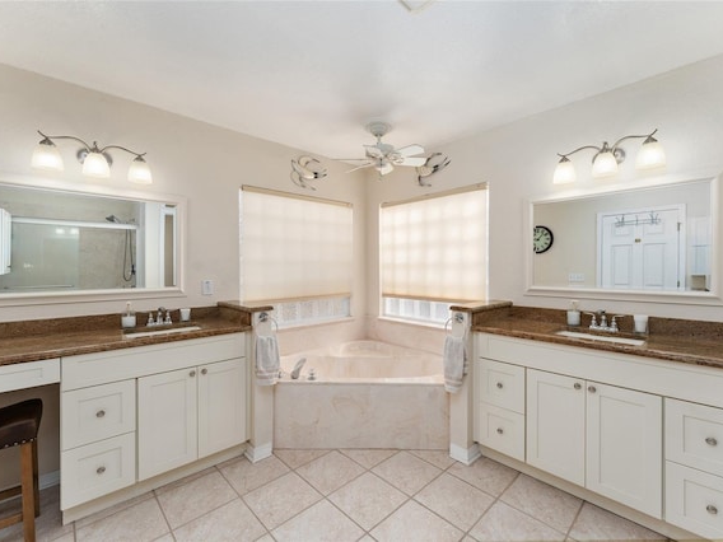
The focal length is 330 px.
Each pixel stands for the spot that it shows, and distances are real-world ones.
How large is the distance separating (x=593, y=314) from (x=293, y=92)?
253cm

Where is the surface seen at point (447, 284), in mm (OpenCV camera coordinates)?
(829, 128, 3106)

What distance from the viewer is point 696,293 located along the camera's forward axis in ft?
6.11

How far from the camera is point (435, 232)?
319cm

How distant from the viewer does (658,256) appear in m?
1.99

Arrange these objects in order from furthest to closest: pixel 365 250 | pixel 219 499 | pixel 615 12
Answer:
pixel 365 250 → pixel 219 499 → pixel 615 12

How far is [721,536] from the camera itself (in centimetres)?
143

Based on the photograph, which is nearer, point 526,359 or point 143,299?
point 526,359

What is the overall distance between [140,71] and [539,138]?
275cm

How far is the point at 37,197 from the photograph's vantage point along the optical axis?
207 cm

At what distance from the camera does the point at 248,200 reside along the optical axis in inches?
116

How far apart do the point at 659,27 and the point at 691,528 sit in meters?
2.44

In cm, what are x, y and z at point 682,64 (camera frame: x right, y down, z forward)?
(189, -122, 187)

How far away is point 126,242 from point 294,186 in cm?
147

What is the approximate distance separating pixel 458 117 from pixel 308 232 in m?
1.75

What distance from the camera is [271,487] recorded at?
2040 mm

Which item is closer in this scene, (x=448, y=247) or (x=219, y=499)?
(x=219, y=499)

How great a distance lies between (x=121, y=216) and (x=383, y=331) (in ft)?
8.34

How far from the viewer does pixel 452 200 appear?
305 cm

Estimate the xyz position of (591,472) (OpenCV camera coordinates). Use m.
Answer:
(1.29, 1.13, 1.79)

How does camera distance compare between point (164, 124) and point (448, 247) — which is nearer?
point (164, 124)

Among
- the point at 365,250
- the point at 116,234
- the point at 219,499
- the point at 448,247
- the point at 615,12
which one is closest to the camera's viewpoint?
the point at 615,12

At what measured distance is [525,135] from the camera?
255cm
